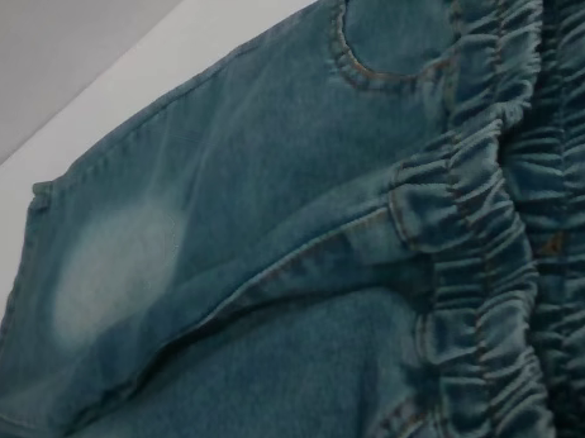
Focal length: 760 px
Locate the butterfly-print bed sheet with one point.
Not in this picture.
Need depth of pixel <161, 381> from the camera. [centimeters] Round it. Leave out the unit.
39
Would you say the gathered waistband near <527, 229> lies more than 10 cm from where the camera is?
Yes.
